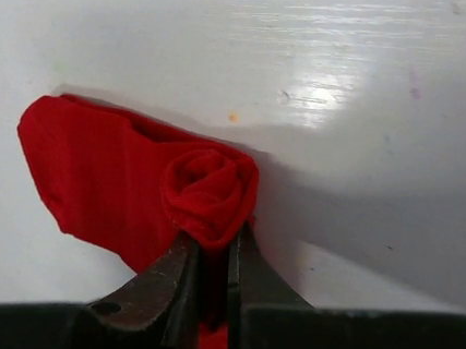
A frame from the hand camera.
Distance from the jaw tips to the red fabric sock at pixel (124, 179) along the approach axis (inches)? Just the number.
1.2
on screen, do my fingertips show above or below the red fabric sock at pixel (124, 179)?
below
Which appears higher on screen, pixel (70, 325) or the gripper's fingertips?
the gripper's fingertips
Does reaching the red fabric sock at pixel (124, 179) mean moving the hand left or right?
left
